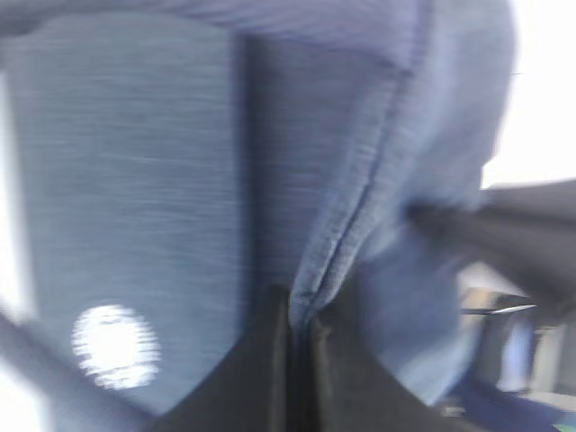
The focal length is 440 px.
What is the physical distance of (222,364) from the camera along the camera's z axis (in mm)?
80

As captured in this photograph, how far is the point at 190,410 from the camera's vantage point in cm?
6.5

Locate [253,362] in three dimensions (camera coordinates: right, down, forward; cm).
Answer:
(-0.6, 2.9, 8.0)

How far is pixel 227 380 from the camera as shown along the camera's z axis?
75 millimetres

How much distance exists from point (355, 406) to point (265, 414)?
0.045 ft

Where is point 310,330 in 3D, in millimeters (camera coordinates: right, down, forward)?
(5, 27, 94)

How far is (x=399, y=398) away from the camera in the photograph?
0.069 m

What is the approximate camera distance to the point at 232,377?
75mm

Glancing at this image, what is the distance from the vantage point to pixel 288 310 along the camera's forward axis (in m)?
0.102

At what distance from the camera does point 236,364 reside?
80 mm

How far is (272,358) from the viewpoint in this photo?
0.082m

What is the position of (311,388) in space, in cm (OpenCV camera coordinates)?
(0.4, 3.3, 7.7)

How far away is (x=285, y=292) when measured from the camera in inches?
4.34
